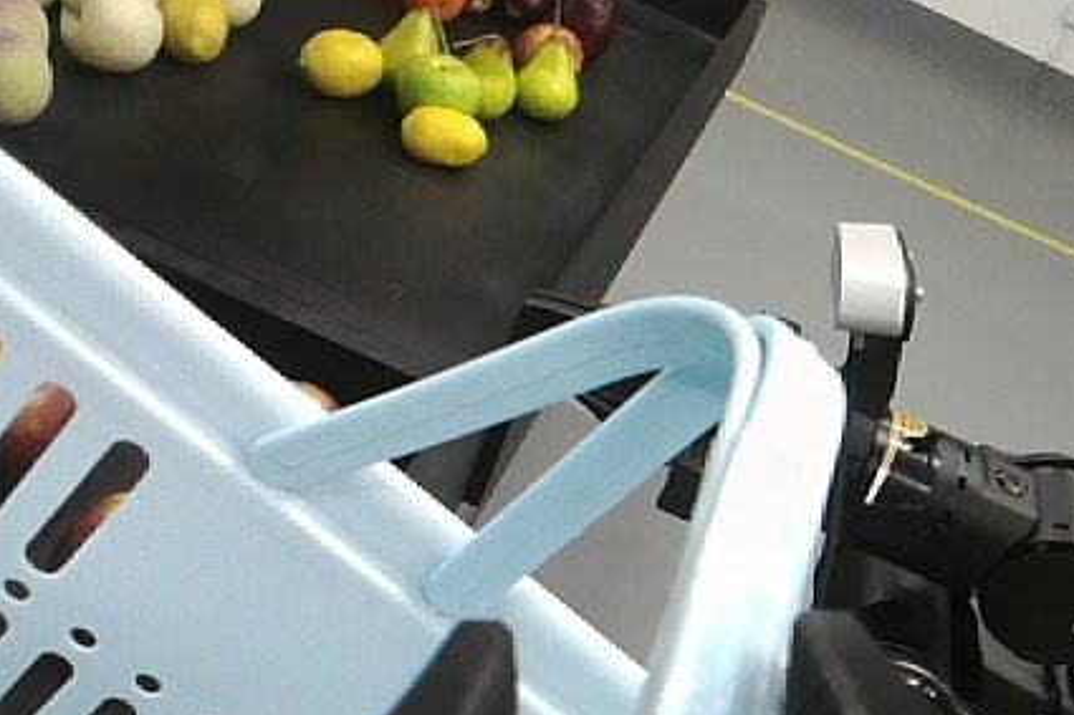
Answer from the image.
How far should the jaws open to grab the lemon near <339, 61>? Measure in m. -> 0.078 metres
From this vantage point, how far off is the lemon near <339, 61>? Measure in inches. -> 46.8 inches
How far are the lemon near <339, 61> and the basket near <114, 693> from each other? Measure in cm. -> 100.8 centimetres
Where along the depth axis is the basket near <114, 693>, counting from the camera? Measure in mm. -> 273 millimetres
